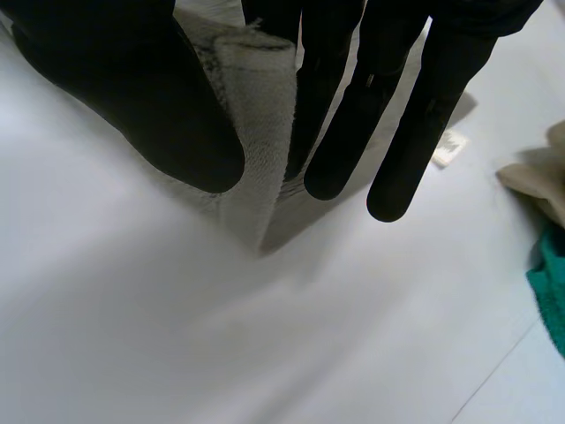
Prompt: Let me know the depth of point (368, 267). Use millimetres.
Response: About 230 mm

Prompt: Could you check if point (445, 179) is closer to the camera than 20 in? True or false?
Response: True

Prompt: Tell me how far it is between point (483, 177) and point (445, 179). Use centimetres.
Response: About 4.8 cm

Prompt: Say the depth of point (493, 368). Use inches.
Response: About 9.7 in

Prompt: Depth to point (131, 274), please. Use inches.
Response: About 7.1 in

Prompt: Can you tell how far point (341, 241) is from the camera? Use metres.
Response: About 0.228 m

